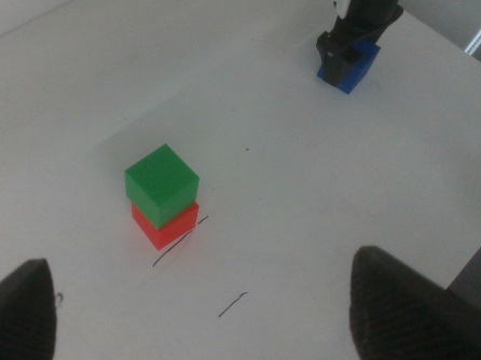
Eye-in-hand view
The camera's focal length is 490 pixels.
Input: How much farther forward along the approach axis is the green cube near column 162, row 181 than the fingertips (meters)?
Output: Approx. 0.292 meters.
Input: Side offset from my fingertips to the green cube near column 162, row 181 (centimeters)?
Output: Left 2.8 centimeters.
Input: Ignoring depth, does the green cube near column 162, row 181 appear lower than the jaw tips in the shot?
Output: No.
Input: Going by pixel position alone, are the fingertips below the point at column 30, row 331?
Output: No.
